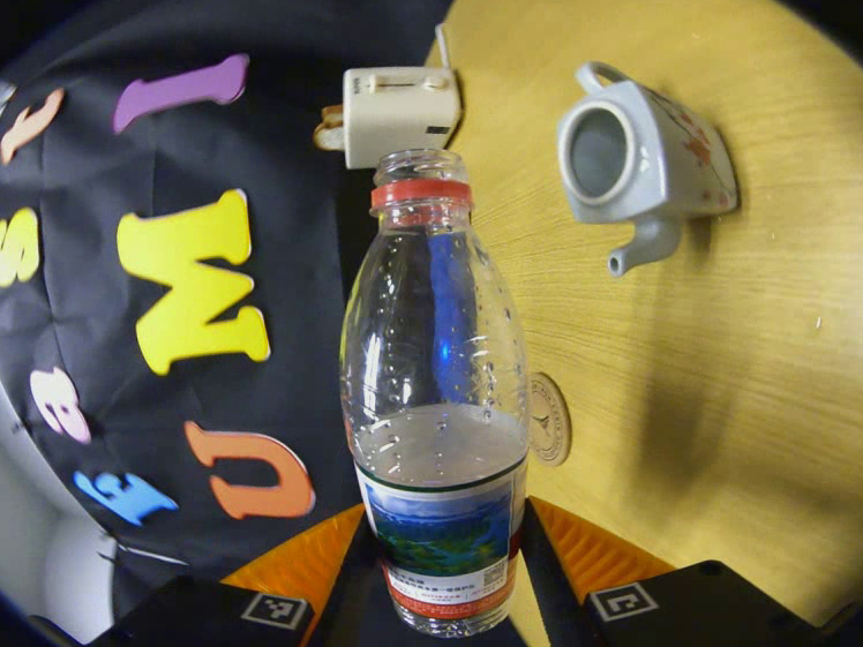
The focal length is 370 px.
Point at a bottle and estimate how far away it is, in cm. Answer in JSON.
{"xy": [434, 381], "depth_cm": 8.8}
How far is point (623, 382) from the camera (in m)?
0.19
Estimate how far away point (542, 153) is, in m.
0.24
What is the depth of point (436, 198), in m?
0.09
